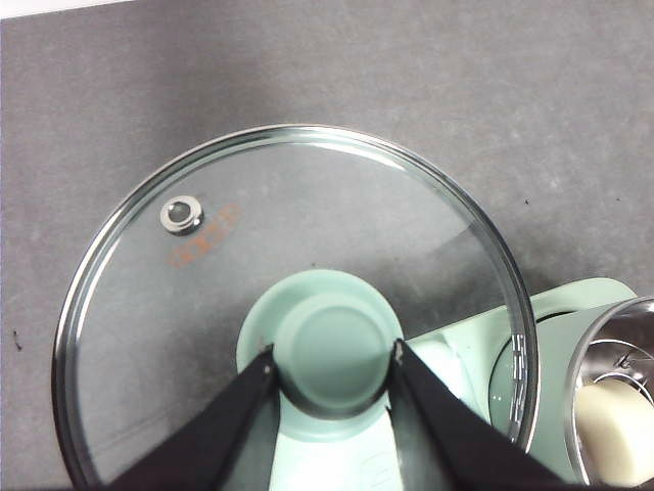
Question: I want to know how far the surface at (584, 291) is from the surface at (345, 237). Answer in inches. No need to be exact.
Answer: The straight-line distance between the surface at (584, 291) and the surface at (345, 237) is 8 in.

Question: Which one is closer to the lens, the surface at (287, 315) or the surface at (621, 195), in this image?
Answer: Between the surface at (287, 315) and the surface at (621, 195), the one that comes first in depth is the surface at (287, 315).

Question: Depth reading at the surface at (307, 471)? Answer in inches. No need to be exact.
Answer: The surface at (307, 471) lies at roughly 7 in from the camera.

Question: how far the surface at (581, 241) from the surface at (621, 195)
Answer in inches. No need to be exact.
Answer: The distance separating the surface at (581, 241) and the surface at (621, 195) is roughly 3 in.

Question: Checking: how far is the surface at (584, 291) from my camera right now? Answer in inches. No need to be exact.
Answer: The estimated depth of the surface at (584, 291) from the camera is 15 in.

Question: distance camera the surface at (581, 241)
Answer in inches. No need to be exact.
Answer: The range from the camera to the surface at (581, 241) is 18 in.

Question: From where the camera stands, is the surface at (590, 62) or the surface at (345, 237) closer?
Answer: In the comparison between the surface at (590, 62) and the surface at (345, 237), the closer to the camera is the surface at (345, 237).

